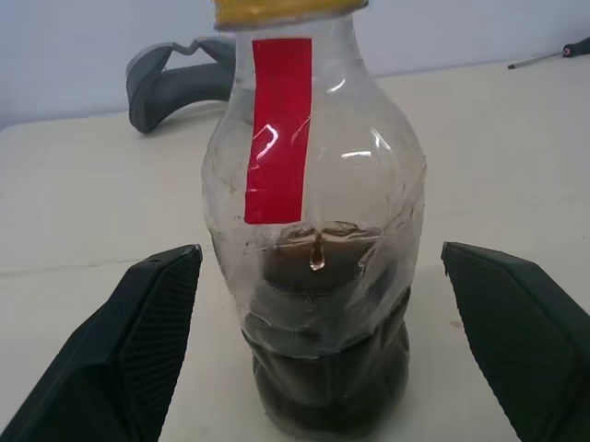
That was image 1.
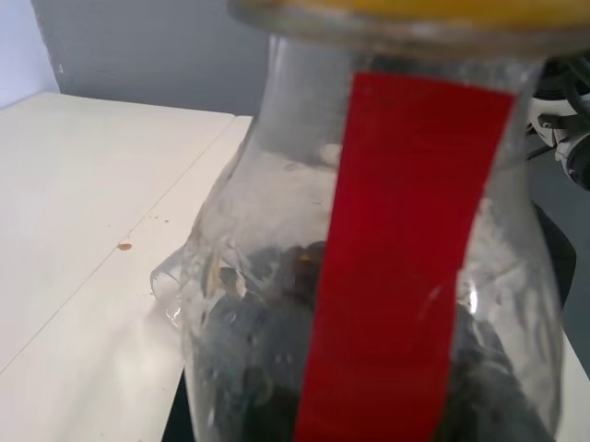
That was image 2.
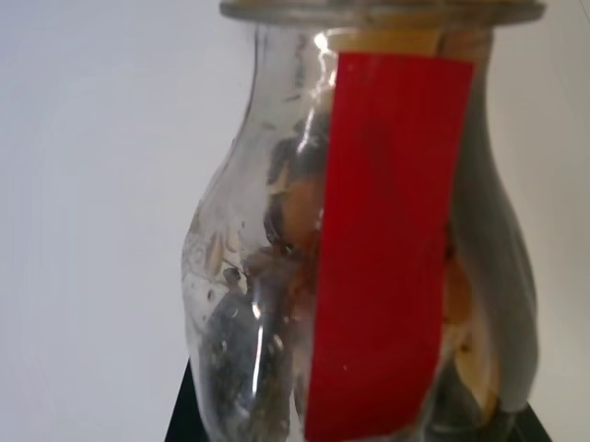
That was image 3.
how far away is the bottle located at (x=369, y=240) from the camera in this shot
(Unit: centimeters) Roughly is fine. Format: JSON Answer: {"result_cm": 11}
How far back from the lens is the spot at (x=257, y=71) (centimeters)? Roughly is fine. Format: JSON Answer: {"result_cm": 15}
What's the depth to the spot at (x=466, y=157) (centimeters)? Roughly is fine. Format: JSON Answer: {"result_cm": 16}
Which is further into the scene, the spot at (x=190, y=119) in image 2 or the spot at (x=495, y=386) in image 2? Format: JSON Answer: {"result": "spot at (x=190, y=119) in image 2"}
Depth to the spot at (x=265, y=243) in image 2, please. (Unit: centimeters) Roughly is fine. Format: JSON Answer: {"result_cm": 9}
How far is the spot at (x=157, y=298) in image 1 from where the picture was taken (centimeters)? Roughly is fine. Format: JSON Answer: {"result_cm": 7}
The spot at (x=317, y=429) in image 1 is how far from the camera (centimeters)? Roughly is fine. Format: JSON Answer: {"result_cm": 12}
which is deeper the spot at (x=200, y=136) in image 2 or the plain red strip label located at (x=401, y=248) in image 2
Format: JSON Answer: {"result": "spot at (x=200, y=136) in image 2"}
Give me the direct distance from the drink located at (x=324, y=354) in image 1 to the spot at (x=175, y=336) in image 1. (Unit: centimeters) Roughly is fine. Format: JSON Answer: {"result_cm": 4}
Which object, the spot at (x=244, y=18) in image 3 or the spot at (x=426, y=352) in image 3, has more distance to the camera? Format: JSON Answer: {"result": "spot at (x=244, y=18) in image 3"}
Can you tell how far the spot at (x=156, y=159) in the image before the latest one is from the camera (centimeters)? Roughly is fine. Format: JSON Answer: {"result_cm": 49}
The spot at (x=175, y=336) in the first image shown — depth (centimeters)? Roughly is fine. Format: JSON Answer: {"result_cm": 8}
